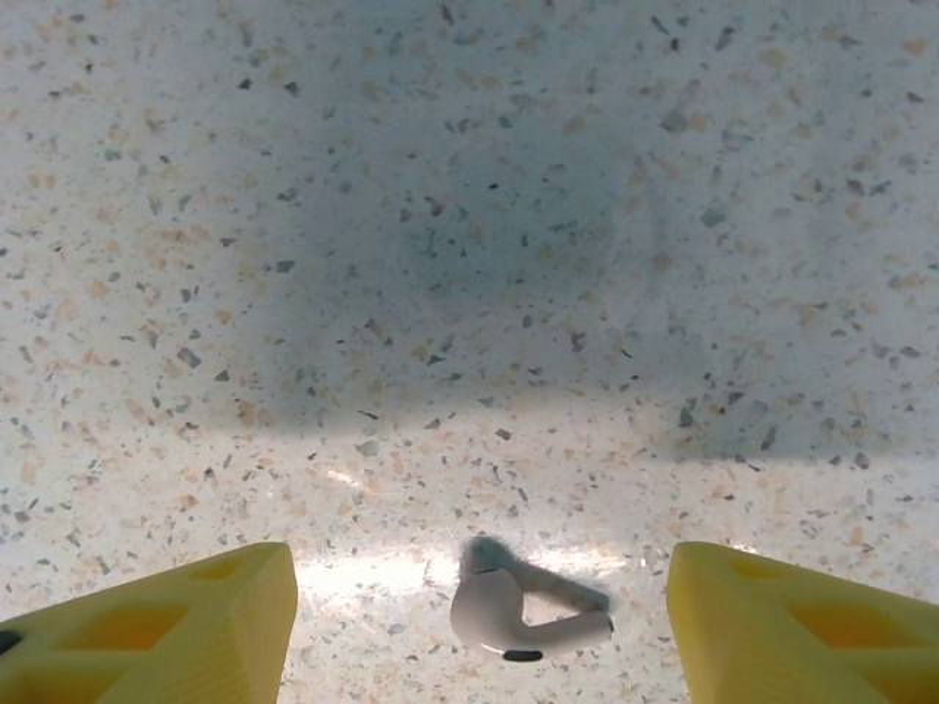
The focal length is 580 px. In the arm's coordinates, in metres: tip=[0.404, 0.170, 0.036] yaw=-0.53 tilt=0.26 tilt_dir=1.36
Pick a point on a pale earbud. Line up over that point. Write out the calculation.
Pale earbud: at (487, 605)
Where the gripper would land: (489, 503)
Offset right in the image ≈ -0.001 m
Offset up in the image ≈ -0.022 m
Image right, in the arm's axes = (cos(yaw), sin(yaw)) = (cos(-0.53), sin(-0.53)) = (0.863, -0.506)
Image up, in the arm's axes = (-sin(yaw), cos(yaw)) = (0.506, 0.863)
Move = offset right · image right + offset up · image up = -0.001 · (0.863, -0.506) + (-0.022) · (0.506, 0.863) = (-0.012, -0.018) m
Goal = tip + move = (0.404, 0.170) + (-0.012, -0.018) = (0.392, 0.152) m
Distance to move = √((-0.012)² + (-0.018)²) = 0.022 m
Lined up before moving (within 0.02 m)? 0.022 ≥ 0.02, so no
